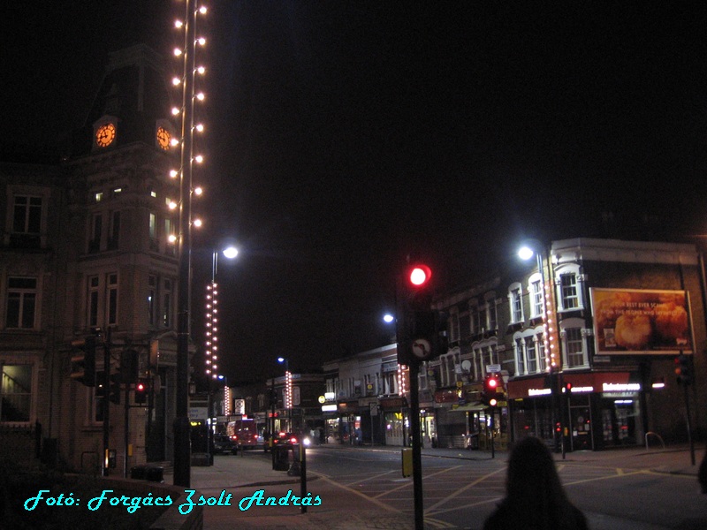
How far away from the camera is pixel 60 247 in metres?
30.5

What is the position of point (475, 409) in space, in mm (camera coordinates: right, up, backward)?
(7783, -9254, -45750)

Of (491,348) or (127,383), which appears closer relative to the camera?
(127,383)

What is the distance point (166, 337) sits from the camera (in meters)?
30.4

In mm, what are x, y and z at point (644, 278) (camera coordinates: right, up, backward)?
(15605, -734, -38281)

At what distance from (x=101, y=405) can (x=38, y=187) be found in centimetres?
968

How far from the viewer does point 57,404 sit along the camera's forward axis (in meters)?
29.3

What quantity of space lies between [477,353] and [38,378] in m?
28.2

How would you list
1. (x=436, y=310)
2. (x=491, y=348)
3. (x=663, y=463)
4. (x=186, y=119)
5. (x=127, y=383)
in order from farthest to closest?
(x=491, y=348), (x=663, y=463), (x=127, y=383), (x=186, y=119), (x=436, y=310)

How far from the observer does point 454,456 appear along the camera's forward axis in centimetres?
3928

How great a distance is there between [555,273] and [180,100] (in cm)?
2884

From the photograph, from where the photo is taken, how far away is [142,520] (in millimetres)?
8398

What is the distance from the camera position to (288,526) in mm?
13727

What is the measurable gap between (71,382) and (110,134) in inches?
424

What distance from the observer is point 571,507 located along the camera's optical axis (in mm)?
4113

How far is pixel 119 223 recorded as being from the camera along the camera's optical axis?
30188mm

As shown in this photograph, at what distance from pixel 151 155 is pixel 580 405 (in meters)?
24.1

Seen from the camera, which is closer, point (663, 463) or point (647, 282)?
point (663, 463)

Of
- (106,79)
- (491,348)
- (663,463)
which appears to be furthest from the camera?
(491,348)

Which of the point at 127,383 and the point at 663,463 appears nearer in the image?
the point at 127,383

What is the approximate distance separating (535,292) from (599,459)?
12.0 meters

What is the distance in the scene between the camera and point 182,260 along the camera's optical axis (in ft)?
40.8

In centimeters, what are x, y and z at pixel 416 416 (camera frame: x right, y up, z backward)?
(86, -206, -969)
